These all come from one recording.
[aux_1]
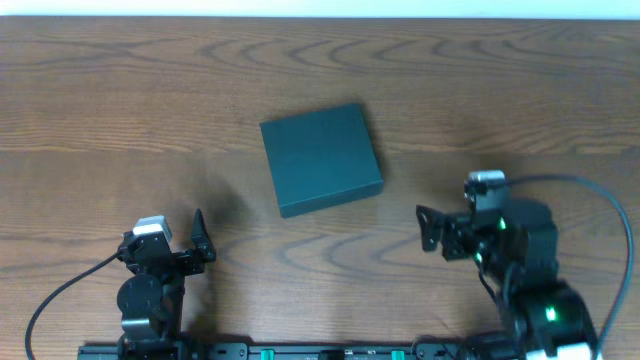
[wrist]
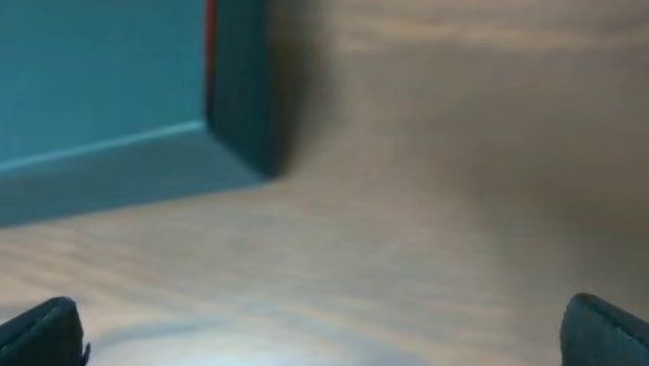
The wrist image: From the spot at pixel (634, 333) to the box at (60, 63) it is 26.3 centimeters.
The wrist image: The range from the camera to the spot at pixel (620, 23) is 27.8 centimeters.
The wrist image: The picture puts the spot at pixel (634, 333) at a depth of 7.8 centimeters.
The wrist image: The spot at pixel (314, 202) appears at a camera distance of 28.7 centimeters.
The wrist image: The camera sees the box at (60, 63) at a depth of 24.7 centimeters.
